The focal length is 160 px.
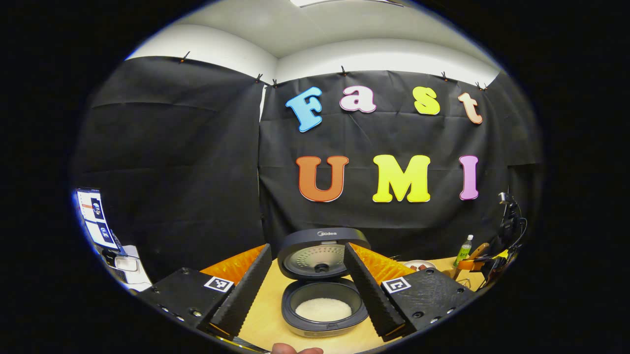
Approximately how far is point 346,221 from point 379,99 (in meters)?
0.847

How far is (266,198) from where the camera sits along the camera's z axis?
101.4 centimetres

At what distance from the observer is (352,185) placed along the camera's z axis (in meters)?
0.858

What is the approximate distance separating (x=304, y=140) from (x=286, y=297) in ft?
2.979

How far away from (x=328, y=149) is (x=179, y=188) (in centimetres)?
85.4

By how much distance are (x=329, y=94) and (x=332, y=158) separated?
1.610 feet

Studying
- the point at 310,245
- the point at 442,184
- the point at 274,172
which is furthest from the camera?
the point at 274,172

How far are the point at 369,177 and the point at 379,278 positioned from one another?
2.615ft

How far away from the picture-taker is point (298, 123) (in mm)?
966

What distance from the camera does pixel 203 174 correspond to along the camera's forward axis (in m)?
0.675

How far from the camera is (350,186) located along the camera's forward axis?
86.1 centimetres

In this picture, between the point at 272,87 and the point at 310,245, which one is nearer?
the point at 310,245

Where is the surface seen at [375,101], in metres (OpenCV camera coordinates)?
(0.363, -0.526, 0.776)

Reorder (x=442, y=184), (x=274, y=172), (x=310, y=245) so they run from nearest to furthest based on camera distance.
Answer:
(x=310, y=245) < (x=442, y=184) < (x=274, y=172)

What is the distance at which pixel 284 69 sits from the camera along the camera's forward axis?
1.342 meters

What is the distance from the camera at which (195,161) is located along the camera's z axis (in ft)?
2.068

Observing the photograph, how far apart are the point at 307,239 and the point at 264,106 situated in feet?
3.636

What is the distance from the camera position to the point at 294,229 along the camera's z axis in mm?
961

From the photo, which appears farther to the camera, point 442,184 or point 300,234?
point 442,184

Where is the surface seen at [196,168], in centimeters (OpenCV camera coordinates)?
(-60.0, -6.2, 64.0)

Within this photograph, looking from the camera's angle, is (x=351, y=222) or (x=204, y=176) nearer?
(x=204, y=176)

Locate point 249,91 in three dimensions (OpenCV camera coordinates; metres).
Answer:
(-0.452, -0.694, 0.873)

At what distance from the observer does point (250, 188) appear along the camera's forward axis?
36.86 inches
